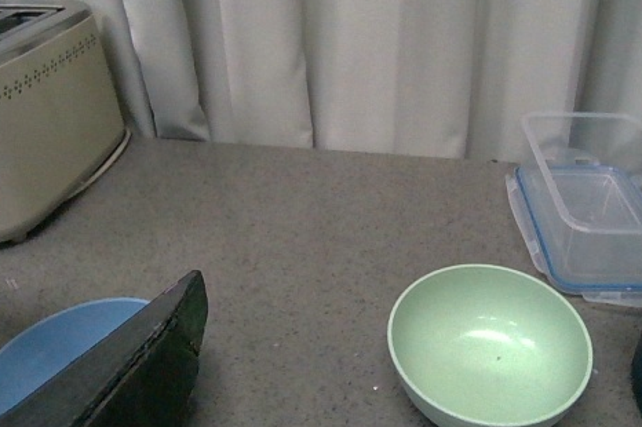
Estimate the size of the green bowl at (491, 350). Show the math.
True size ≈ 13.4 cm
Edges: (418, 280), (557, 419)
Apparent size = √((557 - 418)² + (419 - 280)²) = 197 px
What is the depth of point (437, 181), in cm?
64.1
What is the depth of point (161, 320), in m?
0.085
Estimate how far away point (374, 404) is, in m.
0.388
